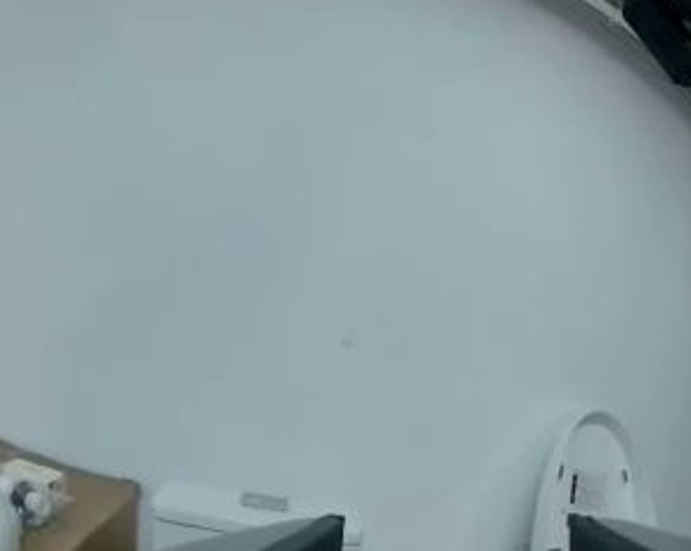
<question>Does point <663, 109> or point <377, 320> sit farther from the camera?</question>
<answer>Point <663, 109></answer>
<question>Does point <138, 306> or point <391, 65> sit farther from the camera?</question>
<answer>Point <391, 65></answer>
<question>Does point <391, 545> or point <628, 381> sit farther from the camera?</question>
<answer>Point <628, 381></answer>
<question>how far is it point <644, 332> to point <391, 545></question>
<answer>Approximately 1036 mm</answer>
